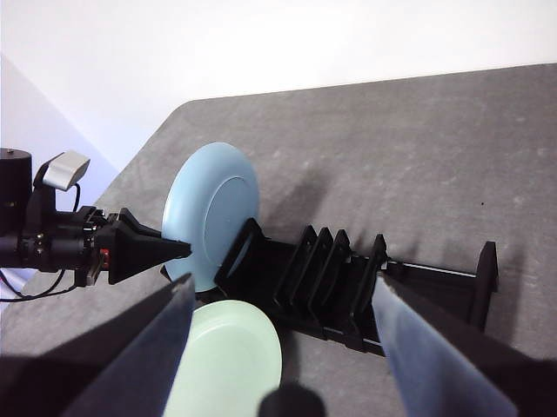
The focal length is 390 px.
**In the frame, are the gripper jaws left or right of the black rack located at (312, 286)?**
Left

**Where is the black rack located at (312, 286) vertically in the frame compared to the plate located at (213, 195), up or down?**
Down

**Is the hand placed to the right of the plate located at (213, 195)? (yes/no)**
Yes

